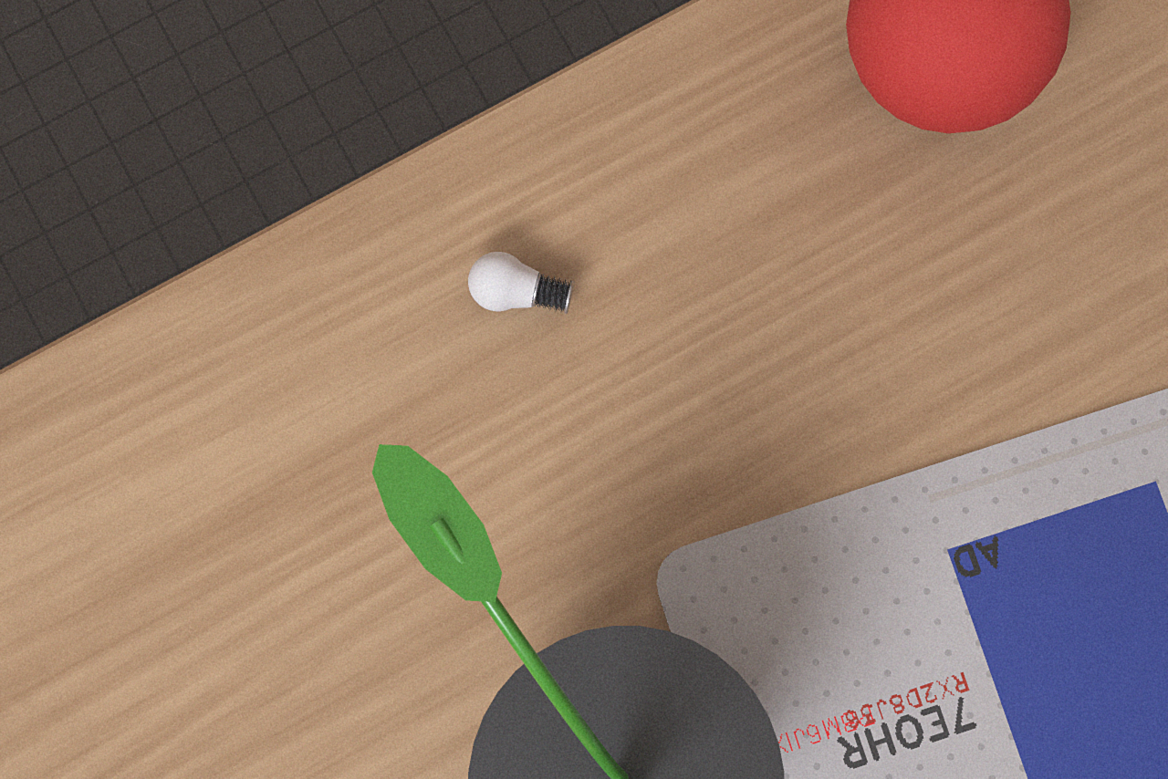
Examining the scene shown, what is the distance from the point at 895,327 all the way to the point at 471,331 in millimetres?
143

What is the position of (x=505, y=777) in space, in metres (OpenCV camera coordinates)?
(-0.022, 0.108, 0.474)

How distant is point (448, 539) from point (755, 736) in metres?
0.123

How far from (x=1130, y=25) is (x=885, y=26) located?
11.1 centimetres

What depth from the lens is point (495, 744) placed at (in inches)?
18.72

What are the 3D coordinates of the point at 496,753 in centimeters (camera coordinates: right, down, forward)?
(-2.4, 10.2, 47.5)

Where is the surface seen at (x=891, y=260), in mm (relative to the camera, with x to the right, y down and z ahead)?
(104, -44, 578)

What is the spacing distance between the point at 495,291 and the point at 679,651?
0.142 metres

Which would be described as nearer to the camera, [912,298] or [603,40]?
[912,298]

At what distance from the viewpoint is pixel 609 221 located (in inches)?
22.80

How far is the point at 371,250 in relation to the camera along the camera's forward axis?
0.577 meters

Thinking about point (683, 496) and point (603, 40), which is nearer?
point (683, 496)

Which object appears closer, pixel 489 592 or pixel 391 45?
pixel 489 592

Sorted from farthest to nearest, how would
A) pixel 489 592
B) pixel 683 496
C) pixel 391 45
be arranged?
pixel 391 45, pixel 683 496, pixel 489 592

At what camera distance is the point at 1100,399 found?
0.571 meters

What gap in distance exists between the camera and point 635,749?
0.475m

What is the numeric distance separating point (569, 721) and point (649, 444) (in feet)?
0.535

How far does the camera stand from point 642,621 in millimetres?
561

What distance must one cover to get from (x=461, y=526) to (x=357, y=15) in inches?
43.01

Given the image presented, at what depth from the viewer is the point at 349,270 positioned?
0.576 metres

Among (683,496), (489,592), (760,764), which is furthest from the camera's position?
(683,496)

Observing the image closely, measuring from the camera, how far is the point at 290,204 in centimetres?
140.8

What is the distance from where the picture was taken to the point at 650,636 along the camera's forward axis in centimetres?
48.0
